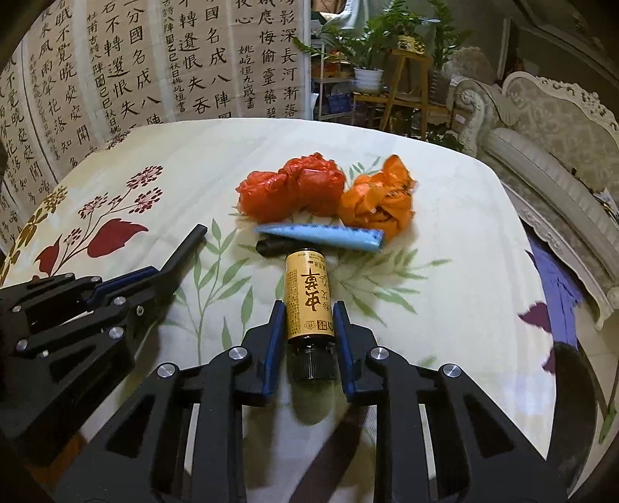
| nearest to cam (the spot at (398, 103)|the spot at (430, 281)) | The spot at (430, 281) |
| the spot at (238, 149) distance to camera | 10.7 inches |
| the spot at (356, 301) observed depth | 5.4 inches |
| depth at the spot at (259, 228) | 6.4 inches |
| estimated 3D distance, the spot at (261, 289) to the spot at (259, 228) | 1.7 inches |
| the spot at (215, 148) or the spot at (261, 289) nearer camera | The spot at (261, 289) |
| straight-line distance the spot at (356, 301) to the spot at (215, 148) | 10.4 inches |
